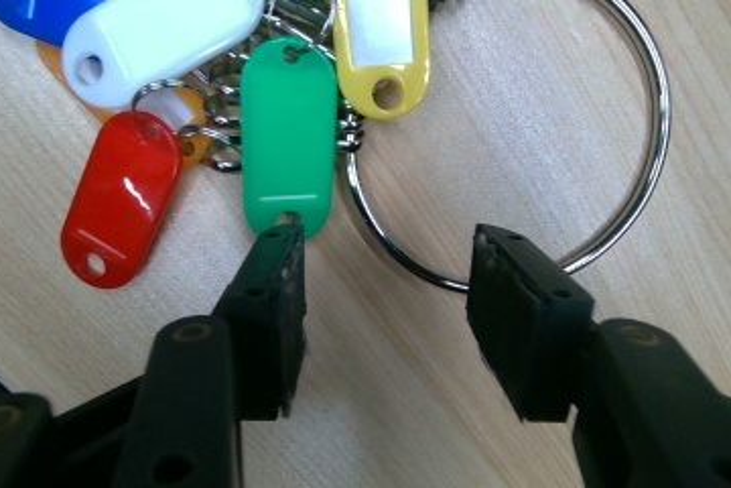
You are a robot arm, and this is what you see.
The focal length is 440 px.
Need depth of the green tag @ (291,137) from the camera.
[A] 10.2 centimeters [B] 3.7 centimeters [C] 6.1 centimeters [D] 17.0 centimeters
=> [A]
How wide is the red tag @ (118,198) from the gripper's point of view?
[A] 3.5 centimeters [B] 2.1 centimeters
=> [B]
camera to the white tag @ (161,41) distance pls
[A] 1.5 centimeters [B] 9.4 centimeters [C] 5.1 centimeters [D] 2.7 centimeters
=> [B]
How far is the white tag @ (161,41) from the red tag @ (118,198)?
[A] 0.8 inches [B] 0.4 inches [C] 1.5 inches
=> [C]
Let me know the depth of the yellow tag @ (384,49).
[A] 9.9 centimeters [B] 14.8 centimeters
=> [A]
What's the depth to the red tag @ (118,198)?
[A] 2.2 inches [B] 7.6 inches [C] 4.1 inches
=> [C]
